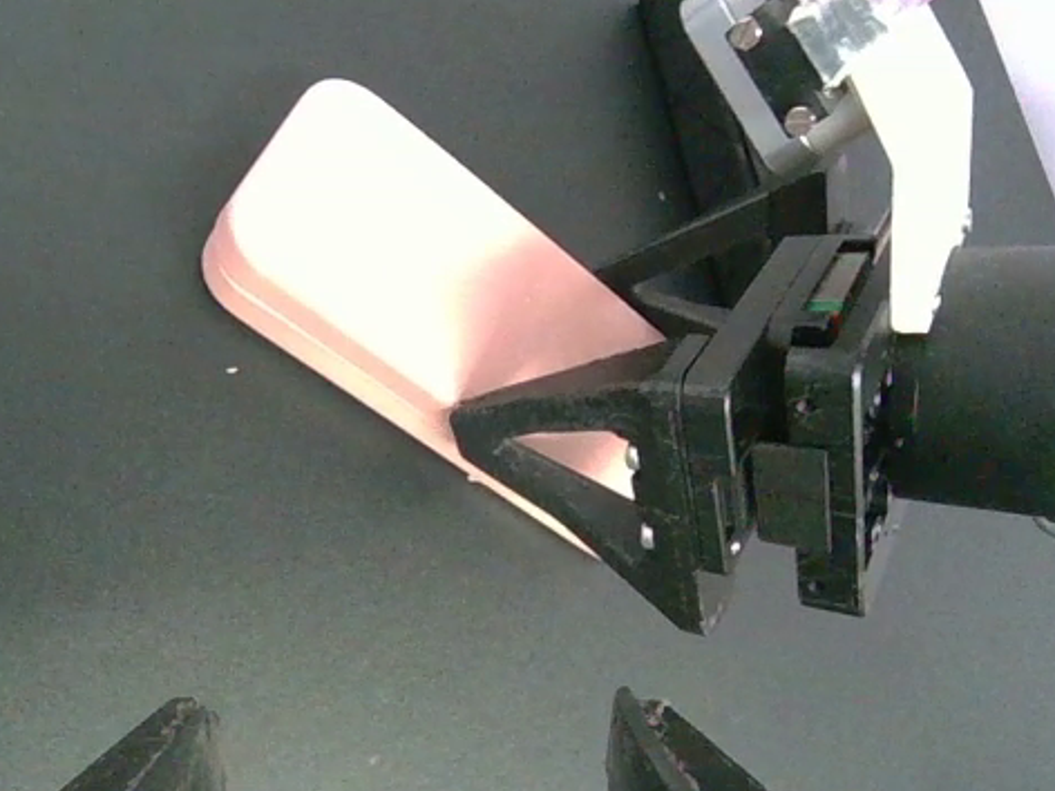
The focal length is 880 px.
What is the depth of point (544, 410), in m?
0.202
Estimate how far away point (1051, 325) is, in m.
0.164
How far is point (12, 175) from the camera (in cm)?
21.4
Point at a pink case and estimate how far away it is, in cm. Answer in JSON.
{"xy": [360, 246], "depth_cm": 22.5}
